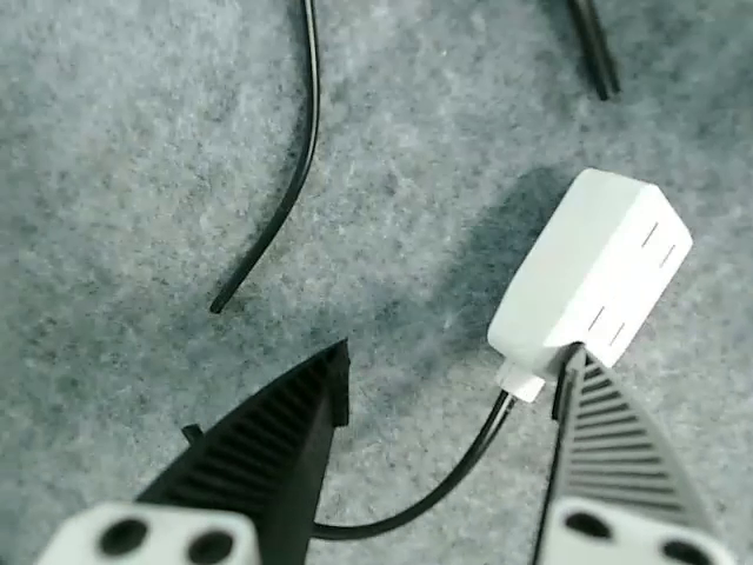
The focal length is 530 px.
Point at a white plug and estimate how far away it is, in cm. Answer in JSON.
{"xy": [613, 246], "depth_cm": 12.1}
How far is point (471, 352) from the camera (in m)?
0.16
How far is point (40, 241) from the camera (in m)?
0.15
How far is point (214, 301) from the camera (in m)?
0.16
